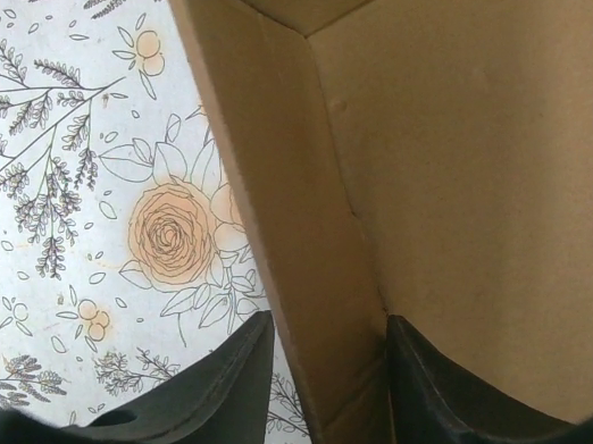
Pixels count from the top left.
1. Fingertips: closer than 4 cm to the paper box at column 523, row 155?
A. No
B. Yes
A
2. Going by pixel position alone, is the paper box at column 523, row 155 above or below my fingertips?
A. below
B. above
B
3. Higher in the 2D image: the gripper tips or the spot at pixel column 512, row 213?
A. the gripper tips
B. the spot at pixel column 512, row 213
B
